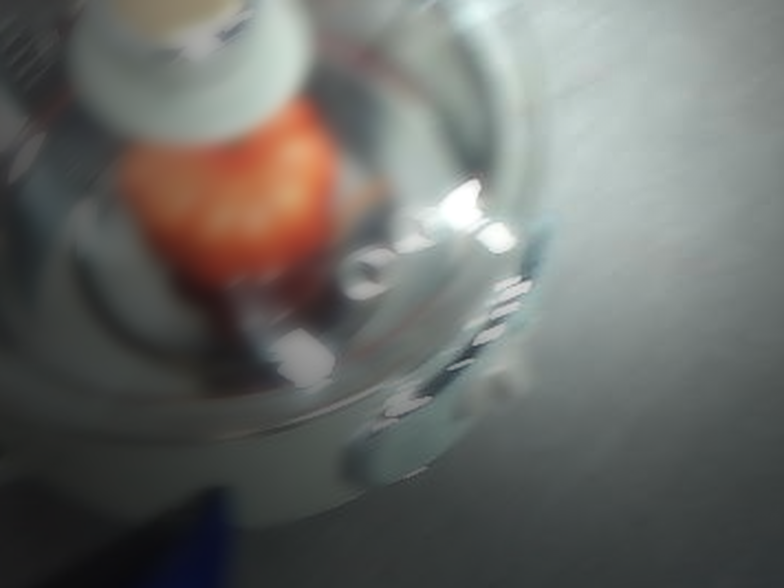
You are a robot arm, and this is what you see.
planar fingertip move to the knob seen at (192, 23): 97 millimeters to the left and 48 millimeters up
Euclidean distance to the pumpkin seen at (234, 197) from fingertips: 285 millimeters
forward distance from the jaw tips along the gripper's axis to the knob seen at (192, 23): 192 millimeters
